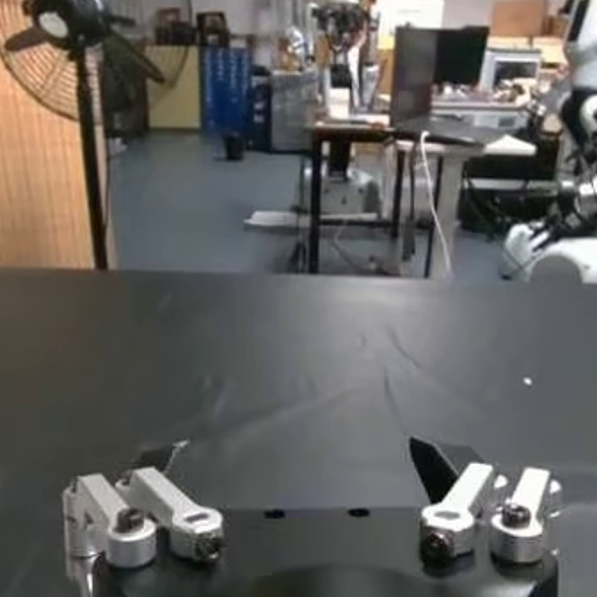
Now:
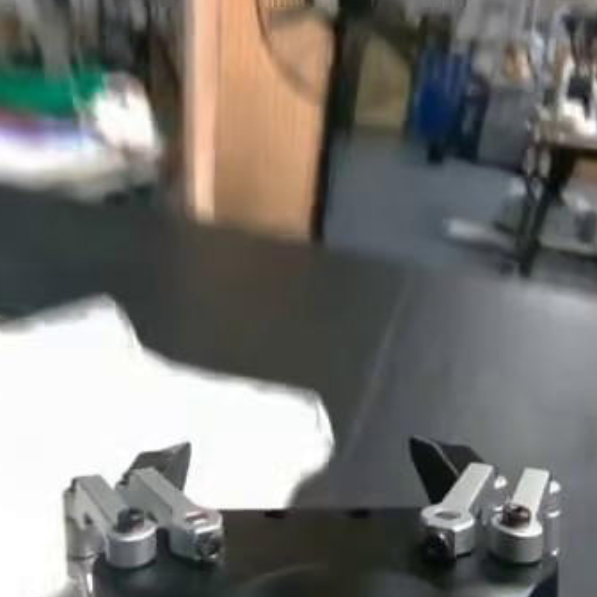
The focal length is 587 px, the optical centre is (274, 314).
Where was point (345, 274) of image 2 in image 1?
[57, 294]
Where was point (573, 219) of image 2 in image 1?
[357, 192]
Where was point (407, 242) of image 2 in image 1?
[213, 238]
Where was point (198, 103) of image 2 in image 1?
out of view
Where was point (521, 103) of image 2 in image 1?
[301, 93]
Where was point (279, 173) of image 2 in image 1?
[59, 193]
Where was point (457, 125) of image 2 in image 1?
[248, 118]
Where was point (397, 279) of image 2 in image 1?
[104, 290]
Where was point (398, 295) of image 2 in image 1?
[102, 304]
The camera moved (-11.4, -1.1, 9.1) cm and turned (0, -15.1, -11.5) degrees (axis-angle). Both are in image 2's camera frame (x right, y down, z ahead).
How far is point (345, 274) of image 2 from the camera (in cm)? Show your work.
Match in image 1: (57, 294)
Lens distortion: small
With the camera's turn undone = (57, 294) rotated by (0, 15.1, 11.5) degrees = (227, 270)
Shift in x = 227 - 345 = -118 px
Pixels from centre = 227 - 274 = -47 px
Depth = (focal length * move right - pixels from centre * move ahead) / shift = (587 * (-11.4) - (-47) * 9.1) / (-118) = (-6691.8 - (-427.7)) / (-118) = -6264.1 / (-118) = 53.1 cm
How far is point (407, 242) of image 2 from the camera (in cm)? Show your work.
Match in image 1: (213, 238)
Lens distortion: small
With the camera's turn undone = (213, 238) rotated by (0, 15.1, 11.5) degrees = (384, 242)
Shift in x = 384 - 407 = -23 px
Pixels from centre = 384 - 274 = 110 px
Depth = (focal length * move right - pixels from centre * move ahead) / shift = (587 * (-11.4) - 110 * 9.1) / (-23) = (-6691.8 - 1001) / (-23) = -7692.8 / (-23) = 334.5 cm
